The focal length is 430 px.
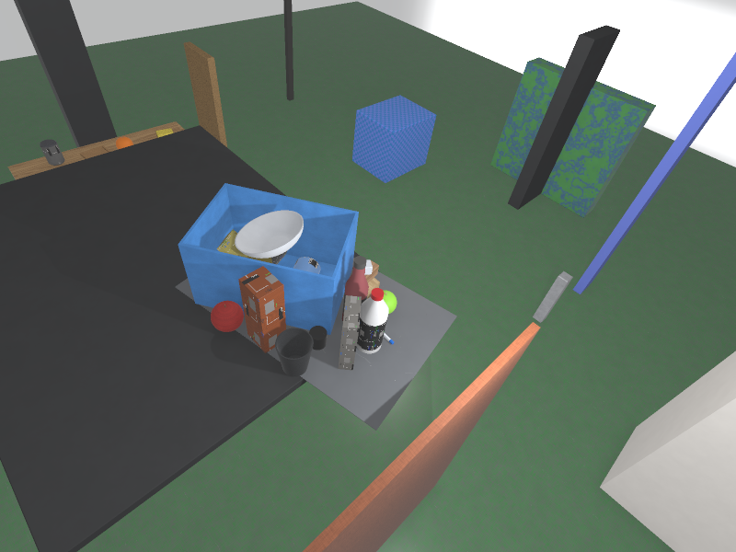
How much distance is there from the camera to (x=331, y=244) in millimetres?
1269

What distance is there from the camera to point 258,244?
115.6 cm

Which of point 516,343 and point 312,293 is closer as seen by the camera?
point 516,343

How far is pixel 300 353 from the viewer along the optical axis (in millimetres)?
1091

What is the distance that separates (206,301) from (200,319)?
51 millimetres

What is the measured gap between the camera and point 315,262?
1234 mm

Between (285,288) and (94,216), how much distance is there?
2.524ft

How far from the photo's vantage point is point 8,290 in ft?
3.765

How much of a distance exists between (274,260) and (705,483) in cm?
162.5

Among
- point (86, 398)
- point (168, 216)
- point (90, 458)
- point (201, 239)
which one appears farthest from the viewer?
point (168, 216)

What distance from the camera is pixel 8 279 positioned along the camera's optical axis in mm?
1172

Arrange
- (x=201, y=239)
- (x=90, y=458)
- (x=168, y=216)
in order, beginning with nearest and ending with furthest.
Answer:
(x=90, y=458)
(x=201, y=239)
(x=168, y=216)

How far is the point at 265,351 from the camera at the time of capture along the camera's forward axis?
109.0cm

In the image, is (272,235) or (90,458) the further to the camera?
(272,235)

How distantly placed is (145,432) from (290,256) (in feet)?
2.015

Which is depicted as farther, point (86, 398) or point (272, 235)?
point (272, 235)

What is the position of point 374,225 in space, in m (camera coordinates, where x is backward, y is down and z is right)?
(-2.895, -0.335, 0.046)

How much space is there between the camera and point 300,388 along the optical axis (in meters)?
2.037

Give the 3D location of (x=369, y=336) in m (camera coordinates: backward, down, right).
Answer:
(-1.071, 0.149, 0.003)

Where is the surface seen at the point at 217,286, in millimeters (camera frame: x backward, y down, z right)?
(-1104, 27, -384)

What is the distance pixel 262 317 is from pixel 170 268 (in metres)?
0.442

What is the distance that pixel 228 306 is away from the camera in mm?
1091

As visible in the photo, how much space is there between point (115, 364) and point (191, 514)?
0.921 metres
